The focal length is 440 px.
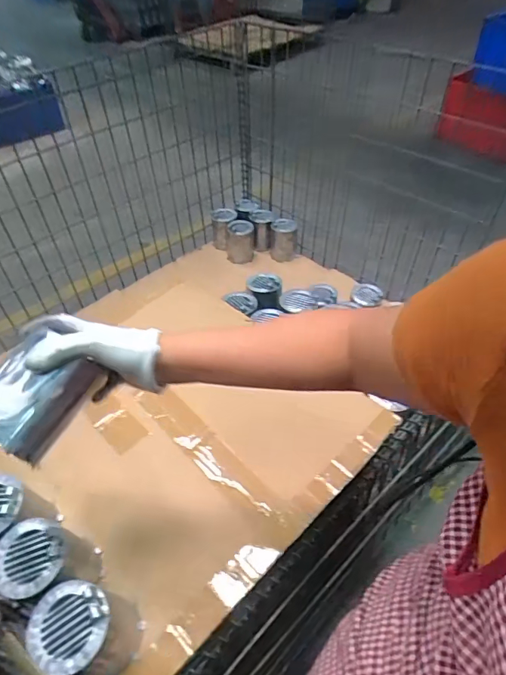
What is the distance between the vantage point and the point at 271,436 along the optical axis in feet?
2.319

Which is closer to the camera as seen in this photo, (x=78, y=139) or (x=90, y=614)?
(x=90, y=614)

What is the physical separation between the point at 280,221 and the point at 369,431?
913 millimetres

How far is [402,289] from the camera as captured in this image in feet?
4.393

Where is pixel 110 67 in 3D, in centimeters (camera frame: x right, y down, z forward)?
(-34.1, -64.4, 107.2)

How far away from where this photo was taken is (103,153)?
1.178m

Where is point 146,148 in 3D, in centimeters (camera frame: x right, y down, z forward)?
(-30.3, -53.7, 127.1)

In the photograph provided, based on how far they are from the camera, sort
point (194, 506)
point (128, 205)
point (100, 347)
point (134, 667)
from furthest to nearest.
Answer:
1. point (128, 205)
2. point (194, 506)
3. point (134, 667)
4. point (100, 347)

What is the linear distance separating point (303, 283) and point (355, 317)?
107.2 cm

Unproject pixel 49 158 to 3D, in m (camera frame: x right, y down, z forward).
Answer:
(-0.493, -0.432, 1.070)

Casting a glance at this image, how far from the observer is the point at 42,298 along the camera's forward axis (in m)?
1.226

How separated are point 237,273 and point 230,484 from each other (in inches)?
35.93

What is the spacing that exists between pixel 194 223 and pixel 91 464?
0.998 metres

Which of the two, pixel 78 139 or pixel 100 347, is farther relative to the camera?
pixel 78 139

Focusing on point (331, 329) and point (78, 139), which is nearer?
point (331, 329)

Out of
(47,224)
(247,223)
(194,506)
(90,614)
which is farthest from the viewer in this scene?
(247,223)

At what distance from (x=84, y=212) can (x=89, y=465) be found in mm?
778

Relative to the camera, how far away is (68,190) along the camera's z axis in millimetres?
1147

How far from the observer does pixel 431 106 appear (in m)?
1.019

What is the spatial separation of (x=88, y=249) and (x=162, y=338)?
94.4 cm

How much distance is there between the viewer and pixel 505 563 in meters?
0.220

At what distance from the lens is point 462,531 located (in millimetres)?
333

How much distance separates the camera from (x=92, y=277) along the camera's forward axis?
1.321 metres
